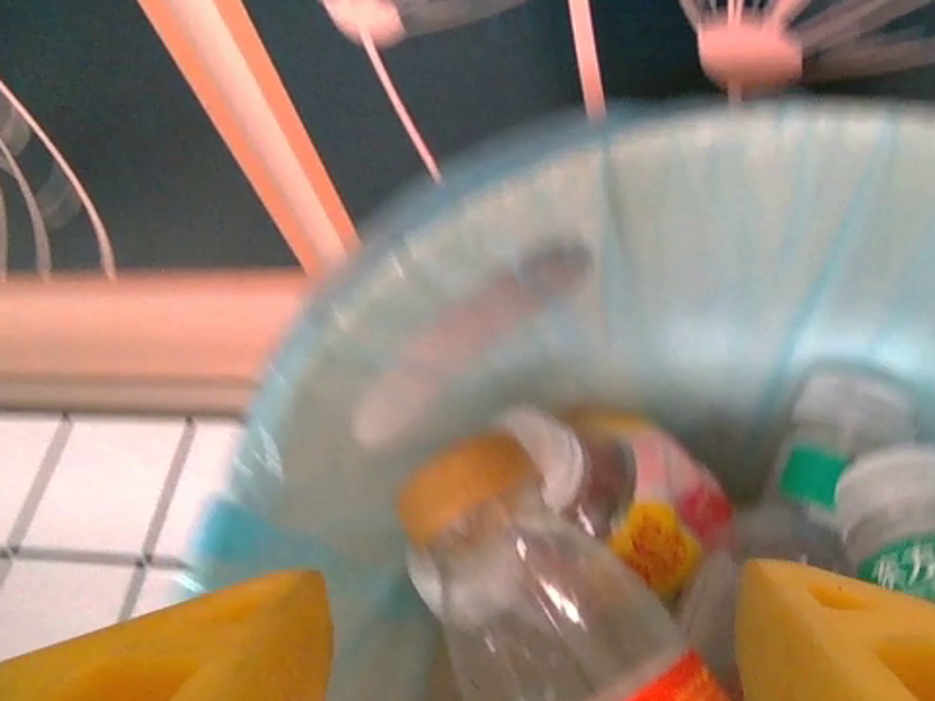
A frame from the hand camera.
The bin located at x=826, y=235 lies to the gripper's right.
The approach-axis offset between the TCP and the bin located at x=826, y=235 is 0.147 m.
